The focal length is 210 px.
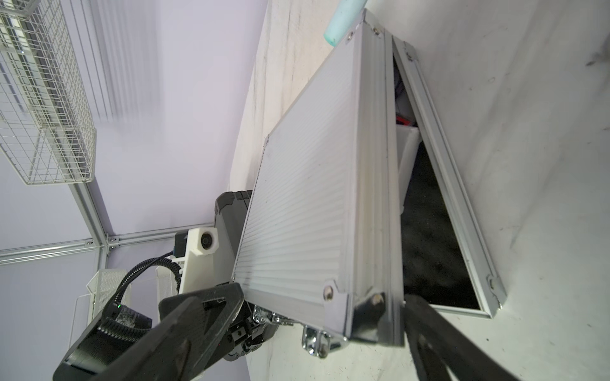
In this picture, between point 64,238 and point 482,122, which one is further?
point 64,238

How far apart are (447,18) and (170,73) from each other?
0.53m

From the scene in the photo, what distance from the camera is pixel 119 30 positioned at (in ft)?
1.31

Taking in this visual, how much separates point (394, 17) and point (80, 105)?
595 mm

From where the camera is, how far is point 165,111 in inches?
20.97

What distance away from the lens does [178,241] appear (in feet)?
0.98

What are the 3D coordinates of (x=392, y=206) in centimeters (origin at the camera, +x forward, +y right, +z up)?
(12.2, 5.2, -1.0)

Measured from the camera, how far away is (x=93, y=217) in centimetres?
65.8

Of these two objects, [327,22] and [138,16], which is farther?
[138,16]

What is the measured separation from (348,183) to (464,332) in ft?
0.53

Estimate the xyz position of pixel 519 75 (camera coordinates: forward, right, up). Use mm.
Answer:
(140, 144, 69)

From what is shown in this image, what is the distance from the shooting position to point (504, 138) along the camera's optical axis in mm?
148

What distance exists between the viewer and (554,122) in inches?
5.08

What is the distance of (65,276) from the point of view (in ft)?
2.27

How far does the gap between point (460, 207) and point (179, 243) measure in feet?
1.07

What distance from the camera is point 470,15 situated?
161 millimetres

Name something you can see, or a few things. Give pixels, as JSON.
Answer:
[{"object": "basket", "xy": [43, 98]}]

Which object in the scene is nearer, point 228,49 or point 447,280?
point 447,280
